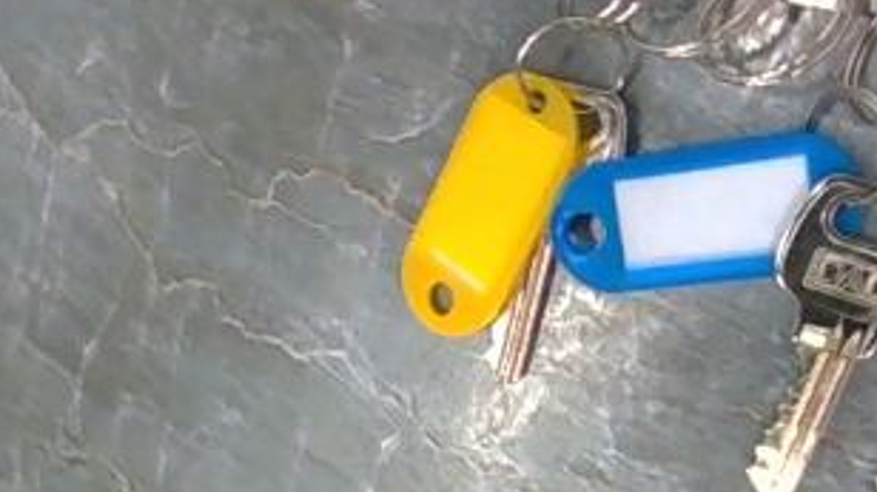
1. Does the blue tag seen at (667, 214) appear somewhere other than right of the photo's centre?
no
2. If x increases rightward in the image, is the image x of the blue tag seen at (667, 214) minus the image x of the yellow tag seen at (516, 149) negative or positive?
positive
